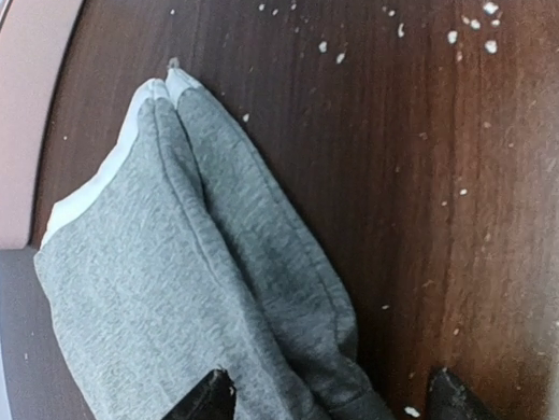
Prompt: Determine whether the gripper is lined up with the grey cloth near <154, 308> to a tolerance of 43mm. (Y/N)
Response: N

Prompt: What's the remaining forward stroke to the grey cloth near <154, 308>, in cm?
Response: Something like 4.6cm.

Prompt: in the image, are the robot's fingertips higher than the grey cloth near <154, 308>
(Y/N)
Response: N.

